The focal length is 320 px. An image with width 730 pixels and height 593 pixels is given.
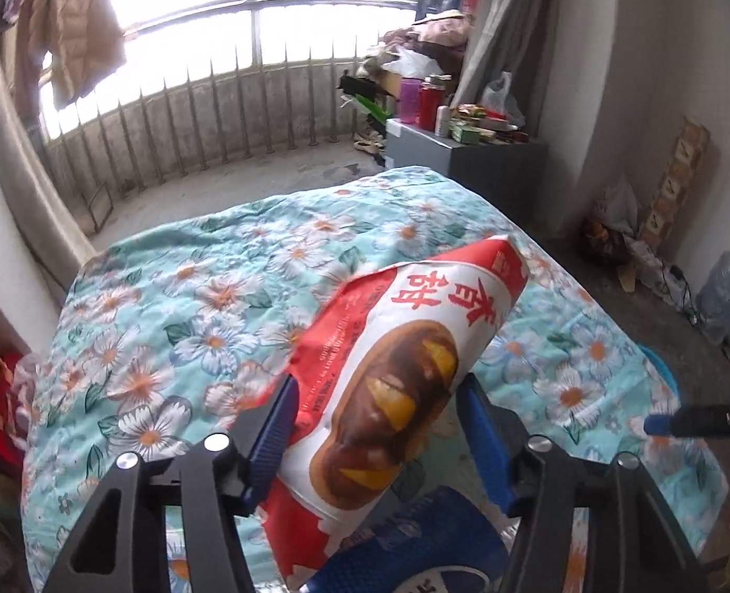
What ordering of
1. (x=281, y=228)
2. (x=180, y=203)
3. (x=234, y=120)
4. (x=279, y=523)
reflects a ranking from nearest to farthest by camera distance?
(x=279, y=523) < (x=281, y=228) < (x=180, y=203) < (x=234, y=120)

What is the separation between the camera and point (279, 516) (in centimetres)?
8.5

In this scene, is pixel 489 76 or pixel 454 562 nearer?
pixel 454 562

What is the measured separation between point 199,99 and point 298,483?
207.9cm

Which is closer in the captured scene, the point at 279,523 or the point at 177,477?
the point at 177,477

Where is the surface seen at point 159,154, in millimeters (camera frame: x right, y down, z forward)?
(-1280, -891, 1563)

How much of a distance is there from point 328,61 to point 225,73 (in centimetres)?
64.0

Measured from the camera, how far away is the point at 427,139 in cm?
91.6

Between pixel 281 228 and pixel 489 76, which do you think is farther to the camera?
pixel 489 76

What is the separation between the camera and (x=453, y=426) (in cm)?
19.5

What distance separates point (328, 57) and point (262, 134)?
0.655 metres

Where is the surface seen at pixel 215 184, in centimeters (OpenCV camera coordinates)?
(-83.3, -62.4, 158.5)

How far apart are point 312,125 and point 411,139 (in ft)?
3.936

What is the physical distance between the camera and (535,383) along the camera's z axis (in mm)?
220

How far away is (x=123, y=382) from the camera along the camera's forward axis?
7.90 inches

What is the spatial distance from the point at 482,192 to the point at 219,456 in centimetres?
112.8

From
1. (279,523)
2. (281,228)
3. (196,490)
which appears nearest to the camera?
(196,490)

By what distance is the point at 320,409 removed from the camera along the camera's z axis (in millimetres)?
106

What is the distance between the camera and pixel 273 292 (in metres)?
0.283

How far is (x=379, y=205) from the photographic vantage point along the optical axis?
371 millimetres

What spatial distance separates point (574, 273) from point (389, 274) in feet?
4.076

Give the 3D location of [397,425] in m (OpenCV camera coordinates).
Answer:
(0.010, 0.039, 0.093)

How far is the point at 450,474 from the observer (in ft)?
0.560
